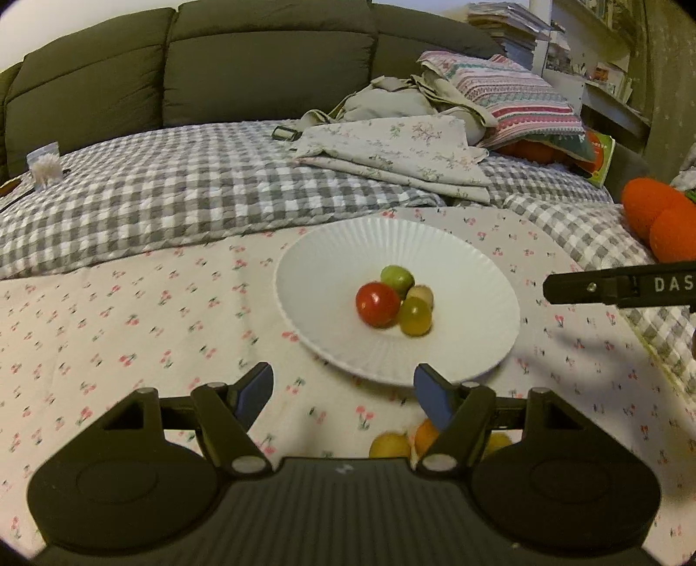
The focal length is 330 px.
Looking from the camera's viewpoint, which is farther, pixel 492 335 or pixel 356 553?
pixel 492 335

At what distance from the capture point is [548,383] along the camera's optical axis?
0.777 ft

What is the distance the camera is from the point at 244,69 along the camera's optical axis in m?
0.670

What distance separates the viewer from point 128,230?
32.7 cm

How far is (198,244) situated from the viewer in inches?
14.08

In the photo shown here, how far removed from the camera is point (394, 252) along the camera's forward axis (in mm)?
336

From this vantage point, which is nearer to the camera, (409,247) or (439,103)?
(409,247)

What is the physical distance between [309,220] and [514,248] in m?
0.266

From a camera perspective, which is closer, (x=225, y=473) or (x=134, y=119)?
(x=225, y=473)

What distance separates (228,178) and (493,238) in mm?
360

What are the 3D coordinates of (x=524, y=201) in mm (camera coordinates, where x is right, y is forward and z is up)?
(286, 440, 144)

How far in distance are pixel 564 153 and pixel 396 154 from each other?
1.651 ft

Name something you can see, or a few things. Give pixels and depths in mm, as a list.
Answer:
- red tomato [377,302]: 264 mm
- cherry-print cloth [130,312]: 271 mm
- grey checked blanket [195,187]: 367 mm
- white ribbed plate [457,261]: 320 mm

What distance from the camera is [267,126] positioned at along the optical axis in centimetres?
67.2

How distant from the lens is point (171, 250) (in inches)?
13.60

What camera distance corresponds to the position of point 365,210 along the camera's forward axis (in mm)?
409

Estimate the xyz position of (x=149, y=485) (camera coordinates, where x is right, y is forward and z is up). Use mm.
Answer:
(-38, 46, -38)

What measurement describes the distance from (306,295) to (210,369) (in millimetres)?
99
